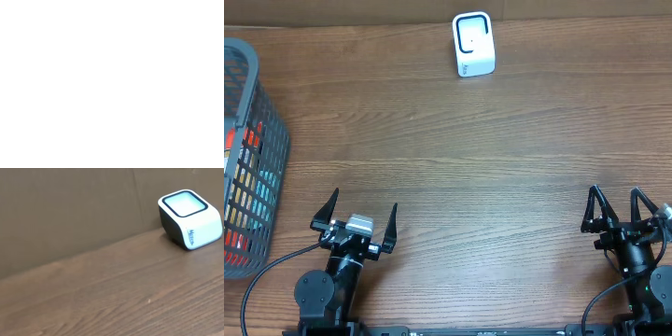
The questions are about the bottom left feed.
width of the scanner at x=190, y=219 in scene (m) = 0.111
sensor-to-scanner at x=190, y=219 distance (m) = 0.486
